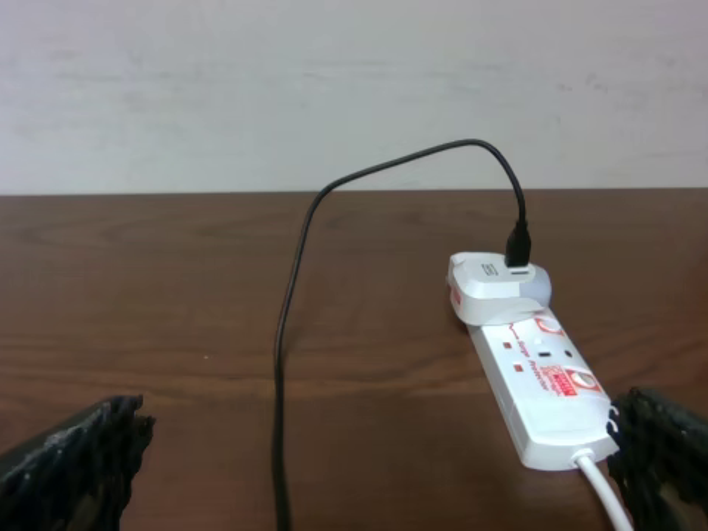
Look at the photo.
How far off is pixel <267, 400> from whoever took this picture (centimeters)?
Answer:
Approx. 32 cm
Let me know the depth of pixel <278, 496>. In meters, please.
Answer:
Approx. 0.26 m
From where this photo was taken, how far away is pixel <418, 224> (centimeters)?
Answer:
Approx. 55 cm
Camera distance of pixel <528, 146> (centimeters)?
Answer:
Approx. 61 cm
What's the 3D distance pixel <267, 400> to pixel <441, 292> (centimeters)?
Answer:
Approx. 18 cm
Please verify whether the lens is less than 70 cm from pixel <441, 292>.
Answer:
Yes
